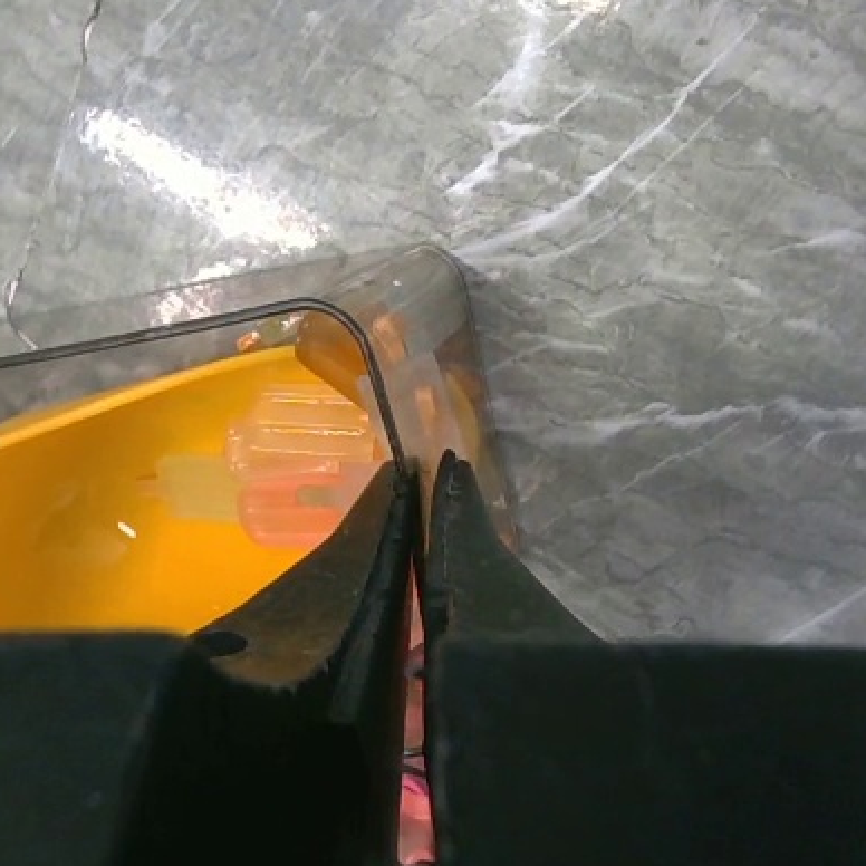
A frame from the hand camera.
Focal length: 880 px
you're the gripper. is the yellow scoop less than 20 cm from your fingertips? Yep
